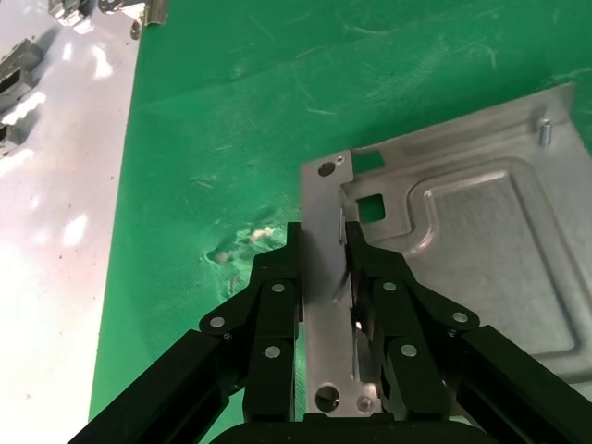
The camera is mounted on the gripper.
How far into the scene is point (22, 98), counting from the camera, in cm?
around 55.2 centimeters
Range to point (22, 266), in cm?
around 45.9 centimeters
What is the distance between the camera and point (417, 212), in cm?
around 17.9 centimeters
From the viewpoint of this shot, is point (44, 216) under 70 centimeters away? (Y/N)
Y
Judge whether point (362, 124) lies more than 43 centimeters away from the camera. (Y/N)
N
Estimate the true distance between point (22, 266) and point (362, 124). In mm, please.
around 445 millimeters
